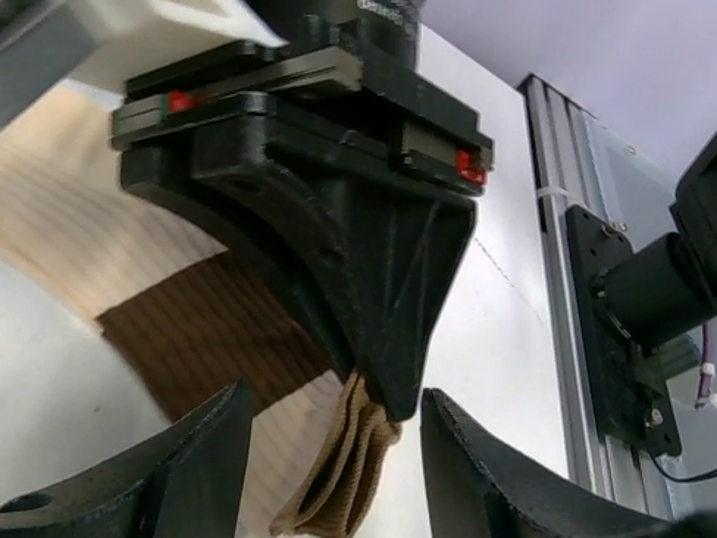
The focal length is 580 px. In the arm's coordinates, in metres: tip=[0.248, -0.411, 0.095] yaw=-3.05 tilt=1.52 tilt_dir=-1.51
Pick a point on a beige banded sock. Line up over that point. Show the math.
Beige banded sock: pixel (197, 325)
Going straight down, the gripper lands at: (227, 493)
Offset right in the picture ≈ -0.024 m
Offset up in the picture ≈ 0.062 m
Picture right, in the arm's axes = (cos(yaw), sin(yaw)) = (cos(-3.05), sin(-3.05)) = (-0.996, -0.091)
Picture up, in the arm's axes = (-sin(yaw), cos(yaw)) = (0.091, -0.996)
Move = offset right * picture right + offset up * picture up = -0.024 * (-0.996, -0.091) + 0.062 * (0.091, -0.996) = (0.030, -0.060) m
New position = tip + move = (0.248, -0.411) + (0.030, -0.060) = (0.278, -0.471) m
Length of the move = sqrt(0.030^2 + (-0.060)^2) = 0.067 m
Lined up before moving (within 0.02 m)? 0.067 >= 0.02, so no
